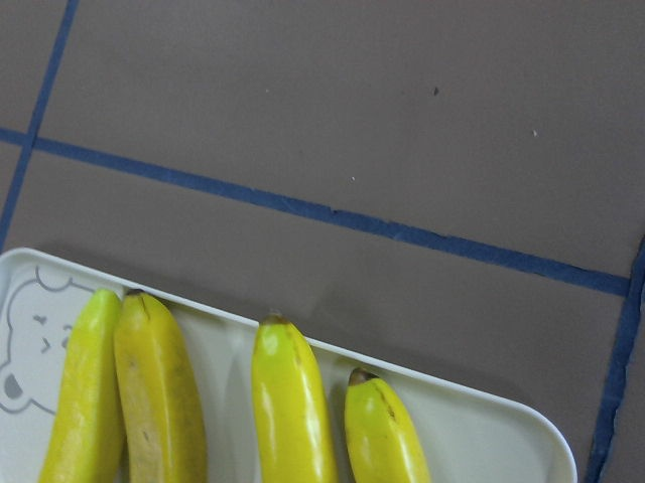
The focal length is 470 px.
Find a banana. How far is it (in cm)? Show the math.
Position in the image: (384, 447)
Edges: (346, 439), (411, 420)
Size in pixels = sqrt((411 - 346)^2 + (439 - 420)^2) = 68 px
Actual size ≈ 3.5 cm
Distance from the camera = focal length * actual size / size in pixels = 470 * 3.5 / 68 = 24.2 cm
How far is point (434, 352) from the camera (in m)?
0.260
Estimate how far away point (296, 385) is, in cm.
24.0
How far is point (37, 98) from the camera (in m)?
0.348
